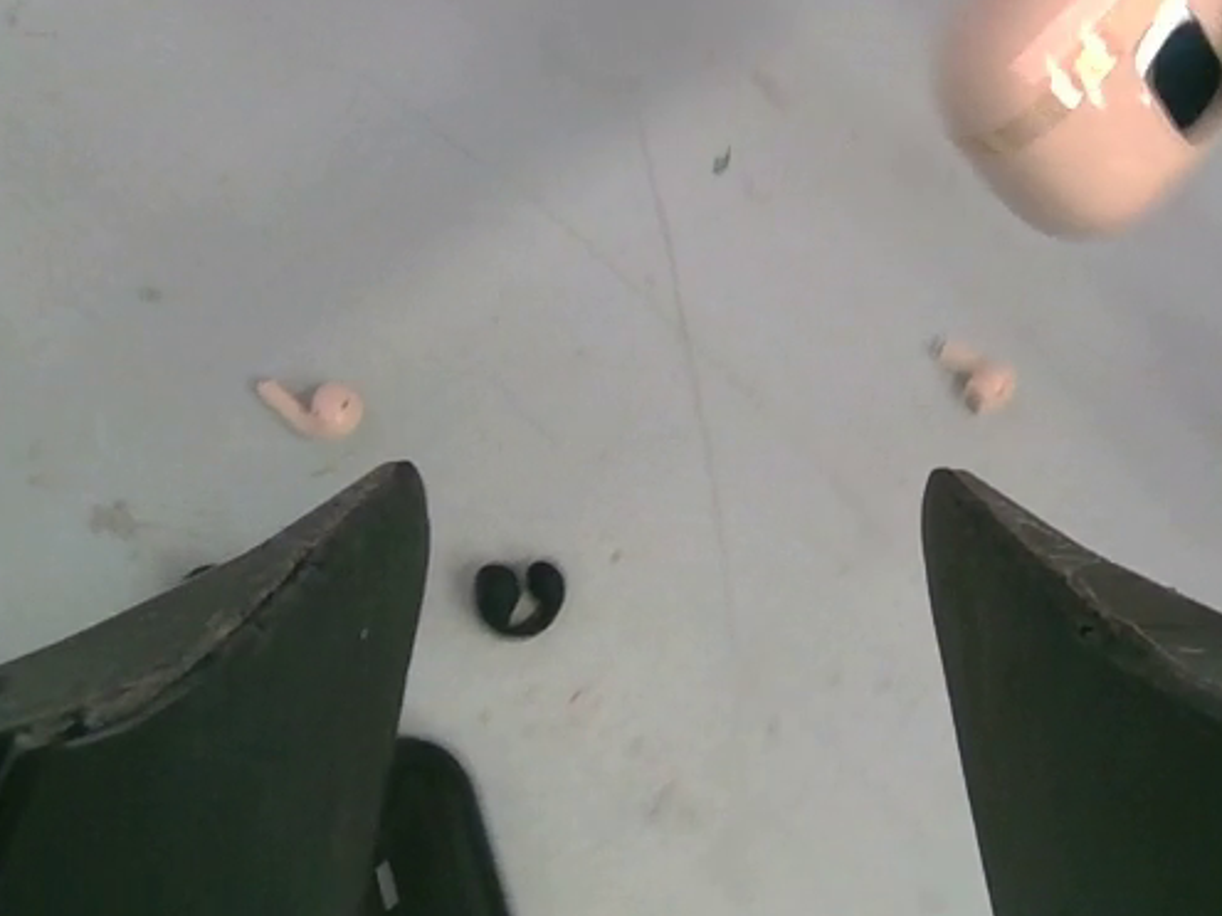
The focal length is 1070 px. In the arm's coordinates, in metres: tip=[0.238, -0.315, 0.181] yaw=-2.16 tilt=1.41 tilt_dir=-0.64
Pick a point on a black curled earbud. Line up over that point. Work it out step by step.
Black curled earbud: at (497, 588)
Spot straight below the gripper: (494, 732)
Gap right in the image ~ -0.003 m
Gap up in the image ~ 0.037 m
Image right, in the arm's axes = (cos(yaw), sin(yaw)) = (cos(-2.16), sin(-2.16)) = (-0.556, -0.831)
Image up, in the arm's axes = (-sin(yaw), cos(yaw)) = (0.831, -0.556)
Move = gap right * image right + gap up * image up = -0.003 * (-0.556, -0.831) + 0.037 * (0.831, -0.556) = (0.032, -0.018) m
Goal = tip + move = (0.238, -0.315) + (0.032, -0.018) = (0.270, -0.333) m
Distance to move = sqrt(0.032**2 + (-0.018)**2) = 0.037 m
Lined up already (within 0.02 m)? 0.037 >= 0.02, so no
